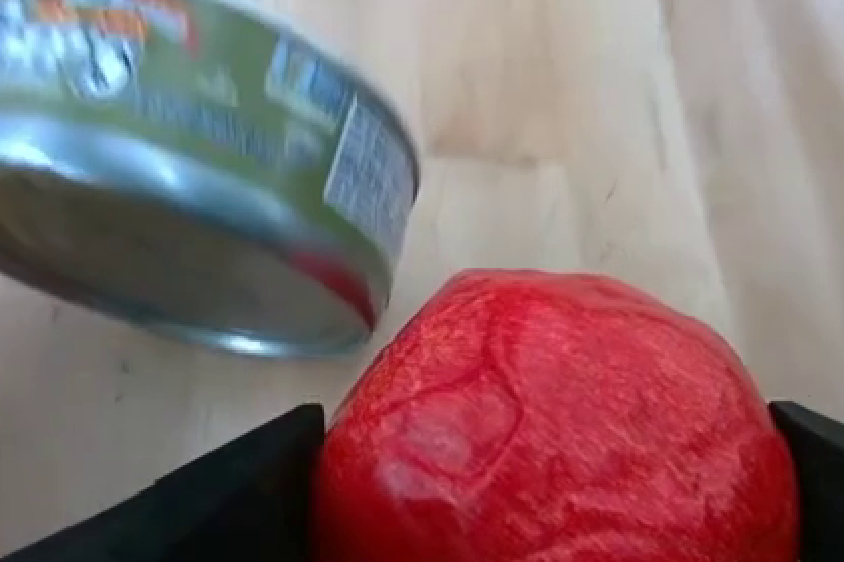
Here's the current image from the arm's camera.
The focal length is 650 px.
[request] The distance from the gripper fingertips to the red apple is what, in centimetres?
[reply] 3.2cm
